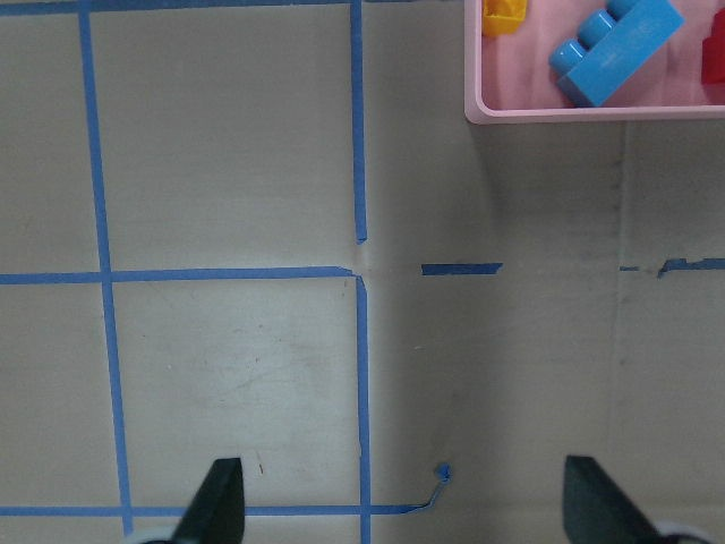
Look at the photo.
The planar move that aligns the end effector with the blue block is 190 mm right and 217 mm up.
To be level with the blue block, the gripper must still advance 288 mm.
